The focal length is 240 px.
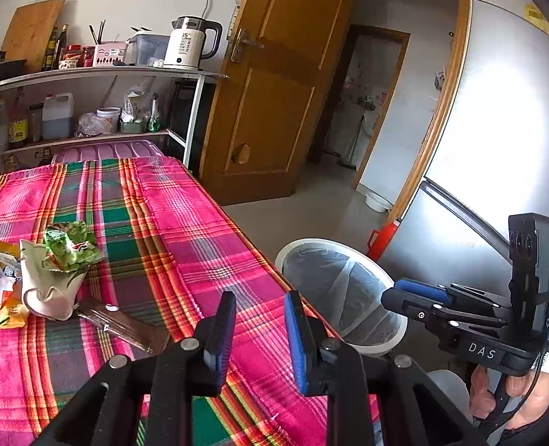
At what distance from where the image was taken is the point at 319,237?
144.7 centimetres

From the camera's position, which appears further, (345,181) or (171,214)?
(345,181)

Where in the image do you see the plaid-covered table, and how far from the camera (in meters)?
(192, 221), 0.308 meters

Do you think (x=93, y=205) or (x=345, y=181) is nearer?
(x=93, y=205)

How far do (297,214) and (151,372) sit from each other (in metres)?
1.57

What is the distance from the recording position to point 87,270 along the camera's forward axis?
168mm

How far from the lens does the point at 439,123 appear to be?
3.122 feet

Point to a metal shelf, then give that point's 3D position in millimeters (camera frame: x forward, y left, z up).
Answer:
[106,71], at (575, 586, 562)

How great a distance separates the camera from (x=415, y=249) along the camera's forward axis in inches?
26.52

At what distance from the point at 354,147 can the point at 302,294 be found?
3.61 metres

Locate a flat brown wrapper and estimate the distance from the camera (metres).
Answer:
(126, 325), 0.147 metres

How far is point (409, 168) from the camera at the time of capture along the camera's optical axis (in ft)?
6.83

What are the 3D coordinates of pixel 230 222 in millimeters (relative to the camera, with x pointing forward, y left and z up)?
(332, 62, 1)

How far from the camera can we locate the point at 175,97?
1.08m

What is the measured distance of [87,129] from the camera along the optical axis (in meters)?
0.79

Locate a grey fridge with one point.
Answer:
[496, 143]

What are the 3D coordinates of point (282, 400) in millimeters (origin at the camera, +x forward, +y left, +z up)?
(143, -8, -131)

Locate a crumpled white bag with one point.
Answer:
[48, 292]

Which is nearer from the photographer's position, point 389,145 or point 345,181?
point 389,145

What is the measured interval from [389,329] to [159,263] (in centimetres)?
35.6

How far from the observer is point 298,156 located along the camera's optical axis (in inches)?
63.48

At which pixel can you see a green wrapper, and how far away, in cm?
[69,245], 15.4 cm

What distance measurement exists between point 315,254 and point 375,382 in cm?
39.2
